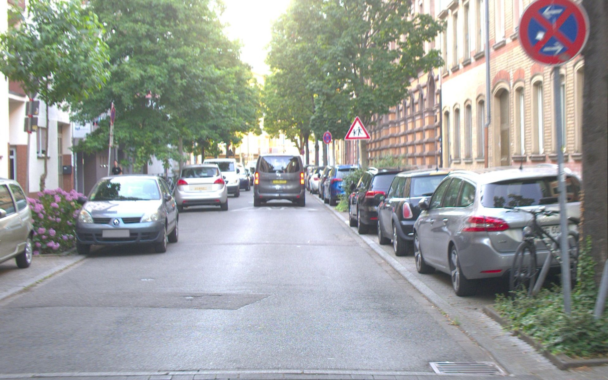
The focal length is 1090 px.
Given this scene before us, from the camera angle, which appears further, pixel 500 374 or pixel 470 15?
pixel 470 15

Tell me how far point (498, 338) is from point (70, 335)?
406 cm

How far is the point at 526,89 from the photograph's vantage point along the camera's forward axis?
30.1 m

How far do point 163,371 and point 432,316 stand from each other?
386 cm

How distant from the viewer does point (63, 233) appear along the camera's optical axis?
1965cm

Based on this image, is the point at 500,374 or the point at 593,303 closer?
the point at 500,374

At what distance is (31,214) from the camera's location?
54.7 feet

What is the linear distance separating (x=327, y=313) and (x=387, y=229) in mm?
9324

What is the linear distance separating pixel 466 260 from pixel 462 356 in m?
3.65

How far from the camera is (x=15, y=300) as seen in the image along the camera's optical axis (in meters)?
13.4

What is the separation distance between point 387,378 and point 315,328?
8.65ft

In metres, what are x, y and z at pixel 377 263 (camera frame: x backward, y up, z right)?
(-17.37, -1.23, 1.21)

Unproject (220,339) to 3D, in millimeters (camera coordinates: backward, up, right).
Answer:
(-10010, -1402, -751)

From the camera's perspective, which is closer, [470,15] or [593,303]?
[593,303]

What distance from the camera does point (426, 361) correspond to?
882cm

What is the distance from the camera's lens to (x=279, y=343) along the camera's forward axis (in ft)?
31.7

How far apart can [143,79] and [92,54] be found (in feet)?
49.5

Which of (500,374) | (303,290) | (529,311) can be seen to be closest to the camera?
(500,374)

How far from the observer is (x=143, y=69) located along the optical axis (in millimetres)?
34789

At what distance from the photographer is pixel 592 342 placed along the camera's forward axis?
853 cm

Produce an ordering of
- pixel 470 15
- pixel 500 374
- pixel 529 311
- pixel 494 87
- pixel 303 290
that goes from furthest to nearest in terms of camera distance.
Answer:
1. pixel 470 15
2. pixel 494 87
3. pixel 303 290
4. pixel 529 311
5. pixel 500 374

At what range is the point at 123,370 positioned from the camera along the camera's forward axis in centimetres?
851

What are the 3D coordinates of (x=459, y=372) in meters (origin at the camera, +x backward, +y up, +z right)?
(-8.54, -1.46, 1.24)
